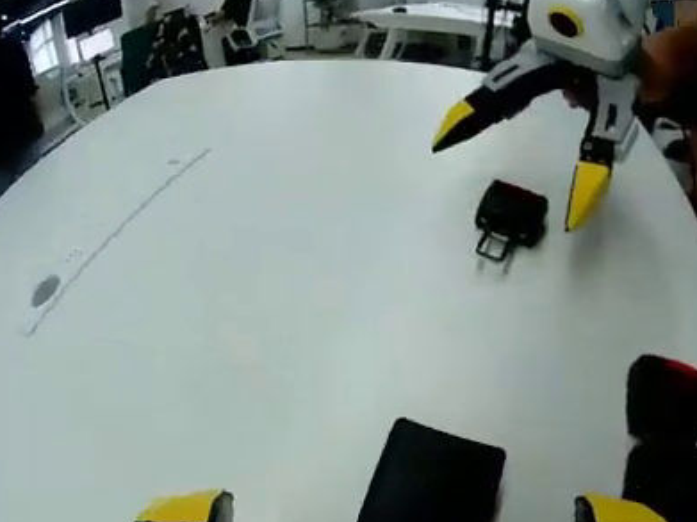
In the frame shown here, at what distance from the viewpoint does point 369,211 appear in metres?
0.31

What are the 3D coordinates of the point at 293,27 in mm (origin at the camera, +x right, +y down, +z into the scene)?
(-760, -2901, 4000)

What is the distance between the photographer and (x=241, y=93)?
64.7 cm

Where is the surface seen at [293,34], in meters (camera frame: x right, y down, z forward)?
(-0.759, -2.826, 4.061)

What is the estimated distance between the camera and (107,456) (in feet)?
0.55

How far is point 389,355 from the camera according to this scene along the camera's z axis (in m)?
0.21

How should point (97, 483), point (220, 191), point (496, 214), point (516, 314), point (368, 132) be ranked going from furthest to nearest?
point (368, 132) → point (220, 191) → point (496, 214) → point (516, 314) → point (97, 483)

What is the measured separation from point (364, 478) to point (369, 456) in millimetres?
11

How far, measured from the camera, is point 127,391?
20.0 centimetres

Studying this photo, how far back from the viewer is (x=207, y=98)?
0.66m

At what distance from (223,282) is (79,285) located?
15.8 cm

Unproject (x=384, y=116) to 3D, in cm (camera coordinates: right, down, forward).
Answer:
(4.3, -19.6, 48.2)

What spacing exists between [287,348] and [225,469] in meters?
0.08

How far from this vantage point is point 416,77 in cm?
65.1

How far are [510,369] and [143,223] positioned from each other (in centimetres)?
34.5

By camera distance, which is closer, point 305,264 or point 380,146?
point 305,264

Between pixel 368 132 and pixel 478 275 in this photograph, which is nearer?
pixel 478 275

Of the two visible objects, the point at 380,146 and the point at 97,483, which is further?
the point at 380,146

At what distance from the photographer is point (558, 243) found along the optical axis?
270 millimetres

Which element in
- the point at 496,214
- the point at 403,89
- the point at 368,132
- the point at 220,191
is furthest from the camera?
the point at 403,89

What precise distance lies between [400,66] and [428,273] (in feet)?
2.12

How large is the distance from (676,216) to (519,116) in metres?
0.27

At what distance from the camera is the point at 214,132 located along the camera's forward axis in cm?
49.3
